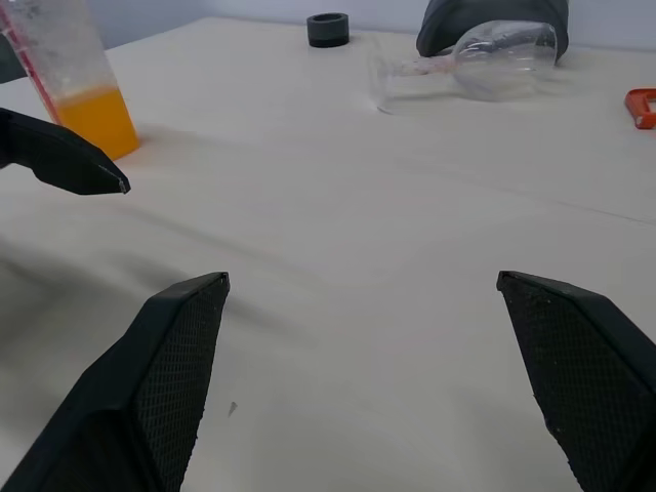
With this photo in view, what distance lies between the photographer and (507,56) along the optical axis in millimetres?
430

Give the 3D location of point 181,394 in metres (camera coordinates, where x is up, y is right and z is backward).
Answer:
(-0.026, -0.025, -0.071)

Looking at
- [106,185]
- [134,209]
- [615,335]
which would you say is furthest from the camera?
[134,209]

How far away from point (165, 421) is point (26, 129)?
19.7cm

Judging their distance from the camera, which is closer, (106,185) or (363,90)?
(106,185)

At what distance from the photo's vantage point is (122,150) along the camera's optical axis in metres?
0.38

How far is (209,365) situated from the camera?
8.8 centimetres

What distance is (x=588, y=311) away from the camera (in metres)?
0.07

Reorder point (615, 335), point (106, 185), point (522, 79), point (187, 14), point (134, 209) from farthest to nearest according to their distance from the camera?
point (187, 14)
point (522, 79)
point (134, 209)
point (106, 185)
point (615, 335)

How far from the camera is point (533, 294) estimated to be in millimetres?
87

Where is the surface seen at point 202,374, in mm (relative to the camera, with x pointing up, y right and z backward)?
(-26, -25, -82)

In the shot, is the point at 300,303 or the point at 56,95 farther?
the point at 56,95

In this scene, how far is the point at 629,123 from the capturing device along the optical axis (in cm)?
35.3

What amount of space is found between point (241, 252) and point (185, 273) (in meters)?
0.04

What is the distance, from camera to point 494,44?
1.412 feet

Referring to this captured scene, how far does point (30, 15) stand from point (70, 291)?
213mm

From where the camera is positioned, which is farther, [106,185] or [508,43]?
[508,43]

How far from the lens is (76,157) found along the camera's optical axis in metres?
0.20

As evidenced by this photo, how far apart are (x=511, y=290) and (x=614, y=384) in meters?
0.04

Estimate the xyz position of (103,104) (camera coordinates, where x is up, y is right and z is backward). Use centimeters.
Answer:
(12.8, -19.7, -35.4)

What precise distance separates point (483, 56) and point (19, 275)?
470mm

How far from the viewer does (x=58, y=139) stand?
0.20 m

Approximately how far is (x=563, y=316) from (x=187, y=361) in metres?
0.07
